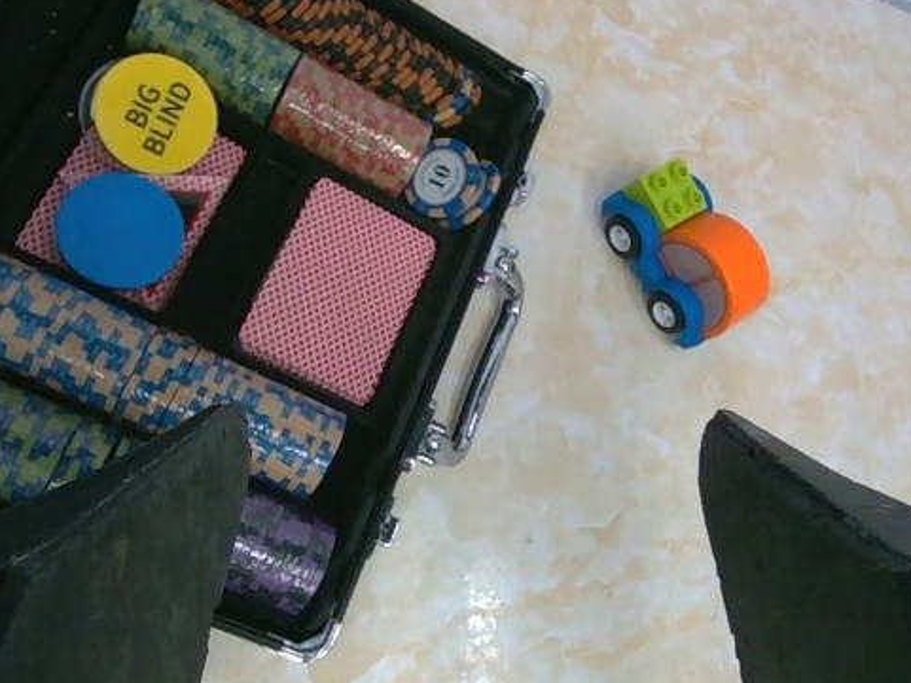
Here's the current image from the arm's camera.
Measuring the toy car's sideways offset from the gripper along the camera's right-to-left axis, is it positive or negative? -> negative
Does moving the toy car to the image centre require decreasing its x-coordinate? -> yes
